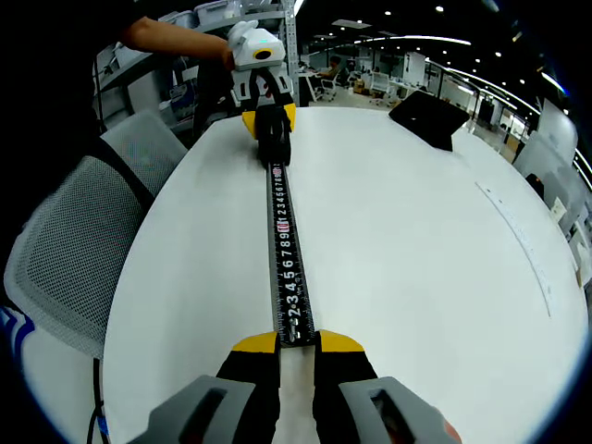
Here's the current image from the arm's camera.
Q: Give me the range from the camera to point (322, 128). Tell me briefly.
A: 37.9 cm from the camera.
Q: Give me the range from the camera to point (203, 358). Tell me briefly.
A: 11.6 cm from the camera.
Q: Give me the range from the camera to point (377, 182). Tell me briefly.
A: 24.5 cm from the camera.
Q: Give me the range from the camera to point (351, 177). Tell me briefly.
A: 25.2 cm from the camera.
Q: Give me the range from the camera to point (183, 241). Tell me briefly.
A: 18.9 cm from the camera.
